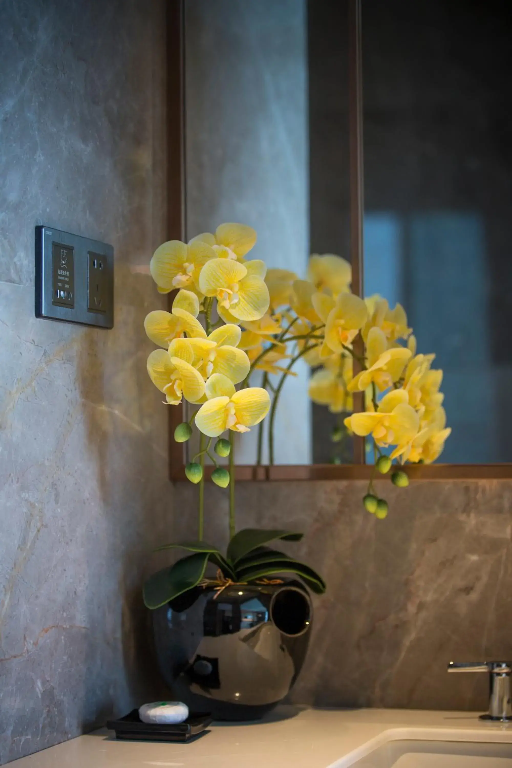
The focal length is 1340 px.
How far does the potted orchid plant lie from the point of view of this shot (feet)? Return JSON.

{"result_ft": 5.0}

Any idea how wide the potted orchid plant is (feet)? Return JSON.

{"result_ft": 1.1}

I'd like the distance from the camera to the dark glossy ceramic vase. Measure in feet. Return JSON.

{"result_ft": 5.0}

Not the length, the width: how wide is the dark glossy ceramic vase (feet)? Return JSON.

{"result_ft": 0.6}

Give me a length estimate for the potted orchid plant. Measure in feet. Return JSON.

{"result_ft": 1.8}

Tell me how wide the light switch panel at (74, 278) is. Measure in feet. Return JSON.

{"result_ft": 0.4}

